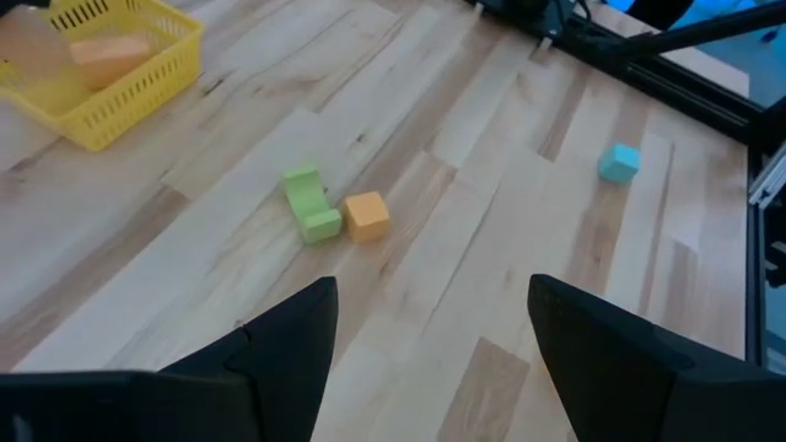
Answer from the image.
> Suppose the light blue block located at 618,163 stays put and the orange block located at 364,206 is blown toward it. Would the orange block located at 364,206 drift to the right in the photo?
yes
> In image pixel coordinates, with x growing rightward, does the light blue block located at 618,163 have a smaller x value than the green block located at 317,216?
no
